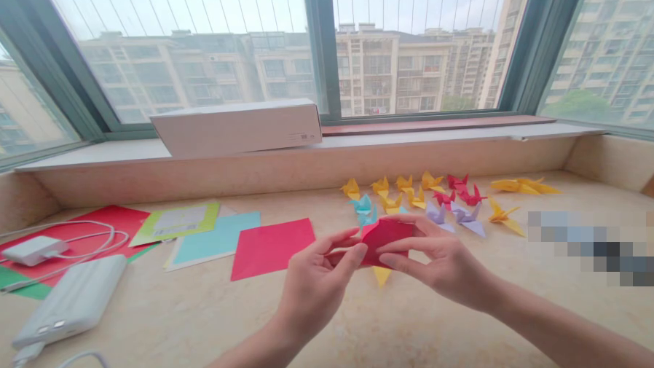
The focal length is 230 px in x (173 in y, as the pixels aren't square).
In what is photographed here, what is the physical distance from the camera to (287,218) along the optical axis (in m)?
0.55

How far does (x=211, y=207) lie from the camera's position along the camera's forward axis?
2.059ft

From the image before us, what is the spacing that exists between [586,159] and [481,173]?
310 millimetres

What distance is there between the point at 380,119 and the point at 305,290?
2.631 feet

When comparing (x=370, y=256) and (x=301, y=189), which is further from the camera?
(x=301, y=189)

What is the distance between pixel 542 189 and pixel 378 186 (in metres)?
0.43

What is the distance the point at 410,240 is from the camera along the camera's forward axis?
10.23 inches

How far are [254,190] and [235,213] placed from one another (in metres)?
0.12

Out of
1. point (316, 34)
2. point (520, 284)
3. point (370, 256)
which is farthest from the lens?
point (316, 34)

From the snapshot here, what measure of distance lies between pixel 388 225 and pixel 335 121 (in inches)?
25.78

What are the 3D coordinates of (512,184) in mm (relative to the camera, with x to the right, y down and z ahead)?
(497, 2, 577)

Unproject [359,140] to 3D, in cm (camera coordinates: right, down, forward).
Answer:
(9.0, -15.8, 62.1)

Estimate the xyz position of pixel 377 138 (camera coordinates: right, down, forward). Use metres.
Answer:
(0.143, -0.169, 0.629)

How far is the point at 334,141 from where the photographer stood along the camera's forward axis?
2.057ft

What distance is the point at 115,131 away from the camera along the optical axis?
2.645 ft

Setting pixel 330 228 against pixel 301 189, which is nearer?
pixel 330 228

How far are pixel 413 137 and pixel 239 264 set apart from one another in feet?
1.85

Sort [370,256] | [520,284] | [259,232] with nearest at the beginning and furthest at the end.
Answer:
[370,256] < [520,284] < [259,232]

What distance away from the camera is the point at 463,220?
45.9cm

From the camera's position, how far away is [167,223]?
0.56 metres

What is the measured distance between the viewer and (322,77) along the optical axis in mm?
722

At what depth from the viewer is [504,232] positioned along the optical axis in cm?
43.0
